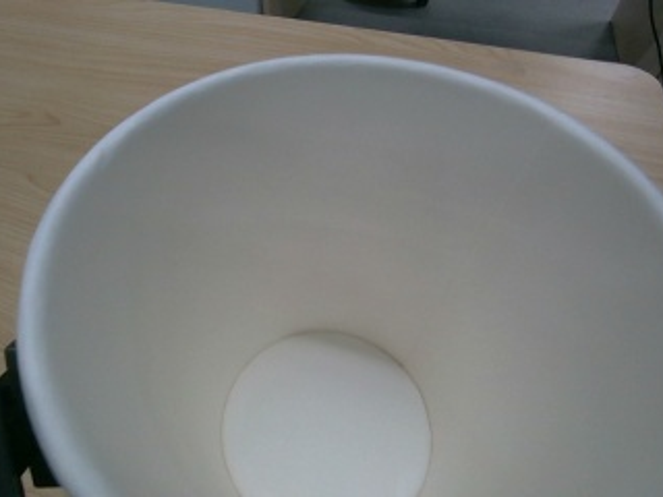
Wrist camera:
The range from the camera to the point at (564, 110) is 0.303 m.
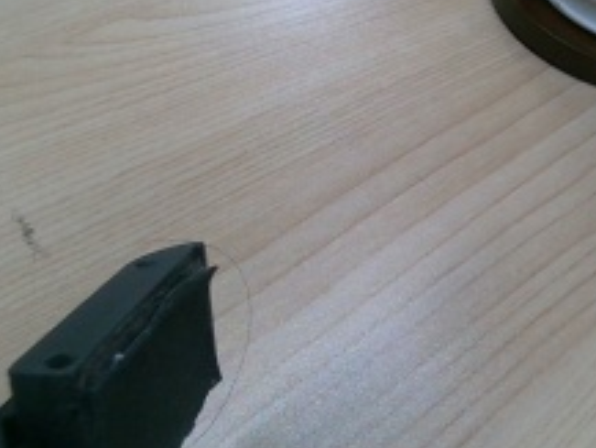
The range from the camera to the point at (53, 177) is 0.182 m.
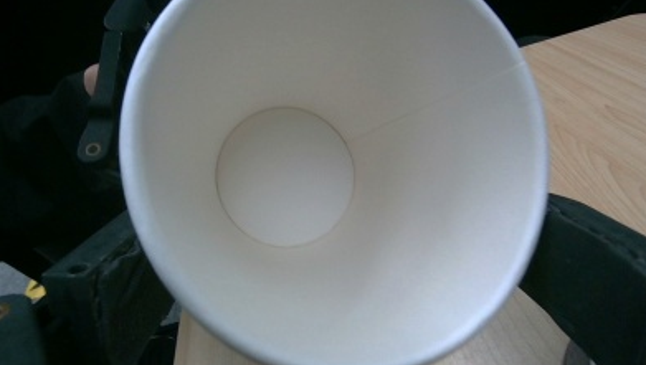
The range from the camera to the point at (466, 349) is 0.211 m.
